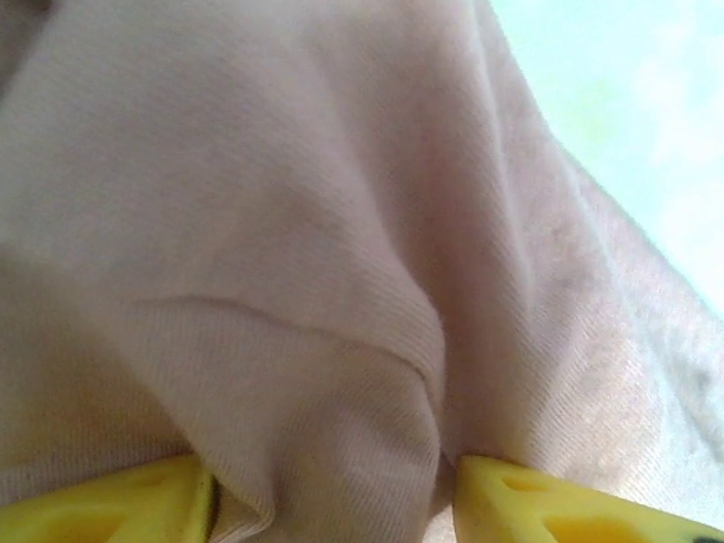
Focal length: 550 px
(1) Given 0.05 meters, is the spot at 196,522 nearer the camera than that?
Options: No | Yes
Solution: No
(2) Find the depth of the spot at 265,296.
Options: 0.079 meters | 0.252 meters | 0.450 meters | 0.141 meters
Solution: 0.079 meters
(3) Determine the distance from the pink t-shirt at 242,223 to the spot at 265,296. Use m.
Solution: 0.011 meters
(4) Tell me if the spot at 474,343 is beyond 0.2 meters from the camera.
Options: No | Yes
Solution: No
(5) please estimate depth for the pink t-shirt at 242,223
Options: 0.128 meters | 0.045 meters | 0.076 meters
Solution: 0.076 meters
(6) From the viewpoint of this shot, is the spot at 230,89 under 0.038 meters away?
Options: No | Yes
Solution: No
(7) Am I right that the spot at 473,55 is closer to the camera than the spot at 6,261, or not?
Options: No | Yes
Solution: No
